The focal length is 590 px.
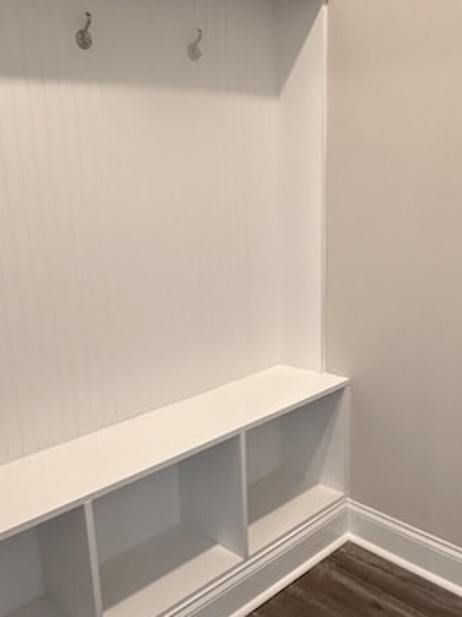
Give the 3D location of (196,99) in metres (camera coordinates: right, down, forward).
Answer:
(-0.11, -0.65, 1.86)

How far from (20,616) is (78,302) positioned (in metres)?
0.88

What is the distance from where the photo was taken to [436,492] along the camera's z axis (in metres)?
1.95

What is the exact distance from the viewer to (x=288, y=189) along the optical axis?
217cm

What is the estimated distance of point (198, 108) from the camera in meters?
1.87

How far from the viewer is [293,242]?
2204 millimetres

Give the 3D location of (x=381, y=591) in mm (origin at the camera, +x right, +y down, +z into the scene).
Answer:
(489, 926, 1936)

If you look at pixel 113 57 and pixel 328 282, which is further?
pixel 328 282

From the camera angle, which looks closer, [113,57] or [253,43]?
[113,57]

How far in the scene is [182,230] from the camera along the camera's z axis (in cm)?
188

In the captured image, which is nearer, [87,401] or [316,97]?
[87,401]

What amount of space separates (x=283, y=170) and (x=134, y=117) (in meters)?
0.65

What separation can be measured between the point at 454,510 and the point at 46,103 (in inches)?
67.7

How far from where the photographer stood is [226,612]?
1.79m

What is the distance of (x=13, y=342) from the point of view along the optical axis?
1.53m

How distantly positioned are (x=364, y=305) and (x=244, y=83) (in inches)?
33.6

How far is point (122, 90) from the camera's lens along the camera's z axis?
5.50 ft

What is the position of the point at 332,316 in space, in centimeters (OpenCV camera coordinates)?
(36, 3, 216)

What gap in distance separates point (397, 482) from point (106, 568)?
3.31 feet

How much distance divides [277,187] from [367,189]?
0.36 m

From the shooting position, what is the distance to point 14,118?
1468 millimetres
